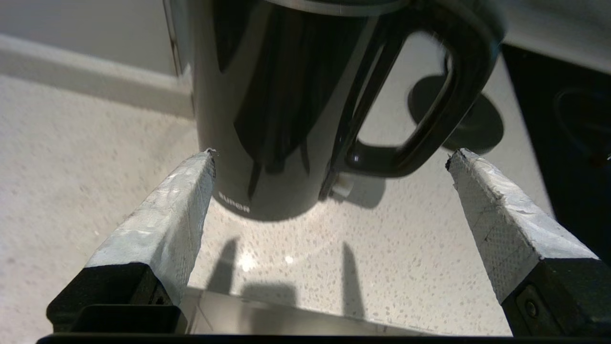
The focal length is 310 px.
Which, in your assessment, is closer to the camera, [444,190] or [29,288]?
[29,288]

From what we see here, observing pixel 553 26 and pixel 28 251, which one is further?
pixel 553 26

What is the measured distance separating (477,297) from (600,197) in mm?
260

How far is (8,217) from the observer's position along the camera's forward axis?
0.854 feet

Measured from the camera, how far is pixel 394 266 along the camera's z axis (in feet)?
1.00

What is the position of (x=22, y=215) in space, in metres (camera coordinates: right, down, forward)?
(-0.244, 0.033, 0.263)

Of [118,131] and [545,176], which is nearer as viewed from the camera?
[118,131]

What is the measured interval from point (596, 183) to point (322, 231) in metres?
0.40

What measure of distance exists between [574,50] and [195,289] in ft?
2.61

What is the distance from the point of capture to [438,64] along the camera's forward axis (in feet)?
1.64

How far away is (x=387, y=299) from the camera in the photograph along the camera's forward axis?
0.29 metres

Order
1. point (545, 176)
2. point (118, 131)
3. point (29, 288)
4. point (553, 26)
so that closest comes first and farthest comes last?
point (29, 288) → point (118, 131) → point (545, 176) → point (553, 26)

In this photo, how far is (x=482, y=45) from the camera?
150 mm

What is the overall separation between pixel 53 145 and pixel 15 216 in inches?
2.98

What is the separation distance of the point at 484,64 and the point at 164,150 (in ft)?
0.95

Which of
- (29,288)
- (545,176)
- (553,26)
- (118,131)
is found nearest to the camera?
(29,288)

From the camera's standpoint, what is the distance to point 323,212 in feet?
1.06

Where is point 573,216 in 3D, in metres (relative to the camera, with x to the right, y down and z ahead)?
(0.331, 0.049, 0.380)

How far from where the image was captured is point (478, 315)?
0.30 m

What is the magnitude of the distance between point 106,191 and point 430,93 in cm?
41.8

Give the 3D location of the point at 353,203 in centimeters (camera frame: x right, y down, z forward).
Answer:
(5.1, 2.9, 33.5)

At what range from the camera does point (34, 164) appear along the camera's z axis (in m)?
0.29

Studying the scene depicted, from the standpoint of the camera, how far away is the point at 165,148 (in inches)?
12.62
